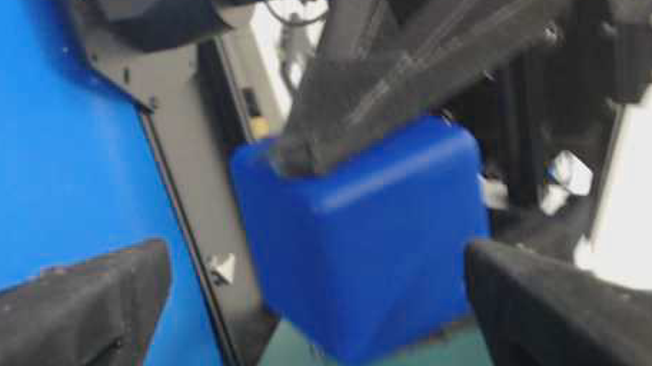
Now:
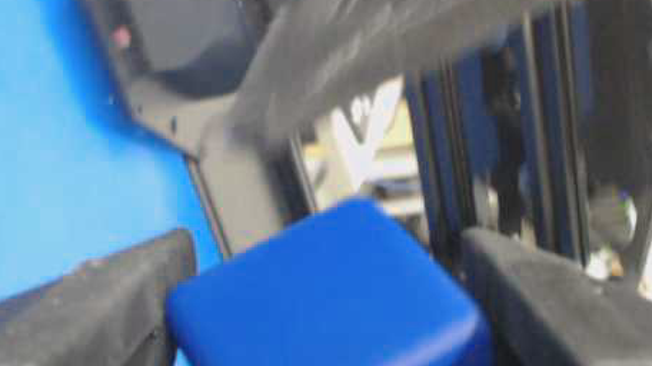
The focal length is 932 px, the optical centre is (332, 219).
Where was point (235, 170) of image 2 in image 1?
[184, 127]
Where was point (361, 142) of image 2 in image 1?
hidden
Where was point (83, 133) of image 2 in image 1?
[39, 79]
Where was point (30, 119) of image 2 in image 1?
out of view
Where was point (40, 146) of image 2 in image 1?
out of view
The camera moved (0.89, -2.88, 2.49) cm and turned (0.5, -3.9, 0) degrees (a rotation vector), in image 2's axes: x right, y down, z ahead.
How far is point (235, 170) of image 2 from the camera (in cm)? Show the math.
Same point in image 1: (184, 127)
Lens distortion: small
Without the rotation = (184, 127) rotated by (-0.5, 3.9, 0) degrees = (249, 136)
Parallax in y = 136 - 170 = -34 px
Pixels from centre = 136 - 219 = -83 px
Depth = (focal length * move down - pixels from centre * move ahead) / parallax = (932 * (-2.88) - (-83) * 2.49) / (-34) = (-2684.16 - (-206.67)) / (-34) = -2477.49 / (-34) = 72.9 cm
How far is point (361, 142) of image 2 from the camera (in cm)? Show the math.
Same point in image 1: hidden, so can't triangulate
Depth by eye ≈ 112.4 cm
